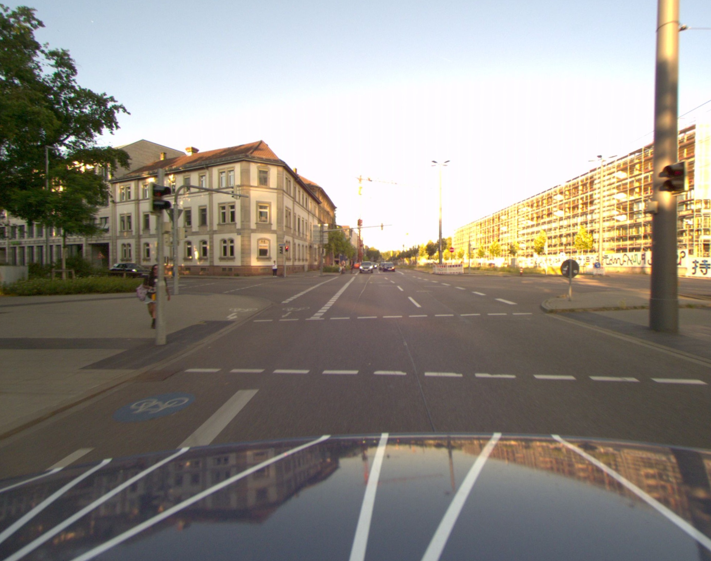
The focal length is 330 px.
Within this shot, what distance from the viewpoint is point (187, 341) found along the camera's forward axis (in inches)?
307

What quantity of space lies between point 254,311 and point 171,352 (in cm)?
514

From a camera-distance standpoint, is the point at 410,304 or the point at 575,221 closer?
the point at 410,304

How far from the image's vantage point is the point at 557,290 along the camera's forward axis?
15685 mm

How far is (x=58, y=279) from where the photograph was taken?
19.1 meters

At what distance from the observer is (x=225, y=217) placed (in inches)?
1670

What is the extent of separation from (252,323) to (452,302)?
23.3 feet

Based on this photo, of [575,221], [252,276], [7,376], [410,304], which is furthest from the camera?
[575,221]

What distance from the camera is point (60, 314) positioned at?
442 inches

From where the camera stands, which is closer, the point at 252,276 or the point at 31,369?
the point at 31,369

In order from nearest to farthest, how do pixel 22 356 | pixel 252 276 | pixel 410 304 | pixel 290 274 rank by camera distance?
pixel 22 356
pixel 410 304
pixel 252 276
pixel 290 274

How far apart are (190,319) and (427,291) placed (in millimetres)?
10901

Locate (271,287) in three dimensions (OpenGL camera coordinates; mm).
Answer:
(-5044, -403, -20754)

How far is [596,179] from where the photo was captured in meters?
63.3

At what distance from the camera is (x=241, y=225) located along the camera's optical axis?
3547 cm

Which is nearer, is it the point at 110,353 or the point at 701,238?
the point at 110,353

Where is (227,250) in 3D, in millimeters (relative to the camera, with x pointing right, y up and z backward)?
(-13422, 3195, -36502)

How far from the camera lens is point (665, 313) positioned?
5.76m

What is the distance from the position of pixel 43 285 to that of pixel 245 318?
479 inches

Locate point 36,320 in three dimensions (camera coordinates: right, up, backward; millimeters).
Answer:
(-8844, -1095, -10211)

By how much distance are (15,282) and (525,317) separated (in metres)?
23.0

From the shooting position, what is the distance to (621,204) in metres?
56.6

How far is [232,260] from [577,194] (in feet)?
231
